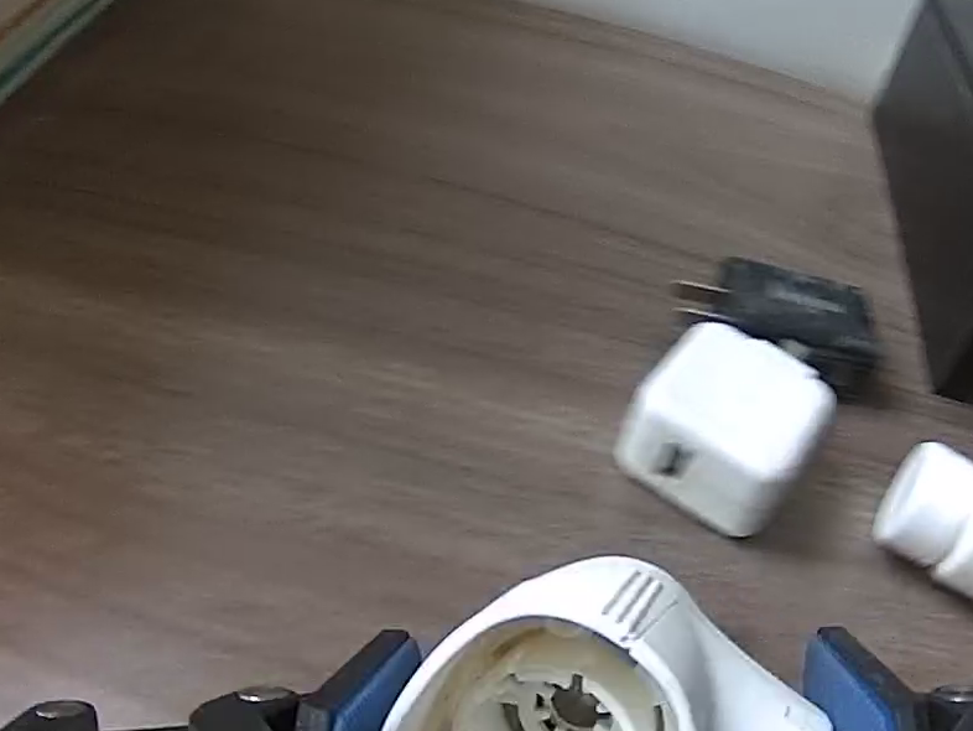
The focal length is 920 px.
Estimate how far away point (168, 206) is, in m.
0.26
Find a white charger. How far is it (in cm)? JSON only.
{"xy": [726, 421], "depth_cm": 21.3}
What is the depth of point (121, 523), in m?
0.19
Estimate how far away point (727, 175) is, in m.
0.34
